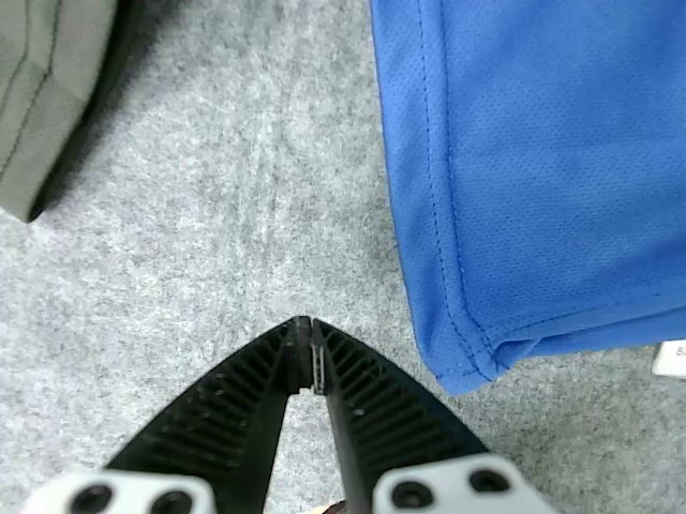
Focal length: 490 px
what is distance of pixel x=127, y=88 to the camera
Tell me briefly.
About 0.146 m from the camera.

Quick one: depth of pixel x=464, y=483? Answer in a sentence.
I'd say 0.073 m.

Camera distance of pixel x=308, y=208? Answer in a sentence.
I'd say 0.153 m.

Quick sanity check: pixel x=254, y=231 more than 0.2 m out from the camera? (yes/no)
no

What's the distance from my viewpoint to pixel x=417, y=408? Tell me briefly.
Depth: 0.093 m.

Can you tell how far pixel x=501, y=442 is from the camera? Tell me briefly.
Maybe 0.168 m.

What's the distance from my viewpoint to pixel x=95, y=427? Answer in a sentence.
The depth is 0.183 m.

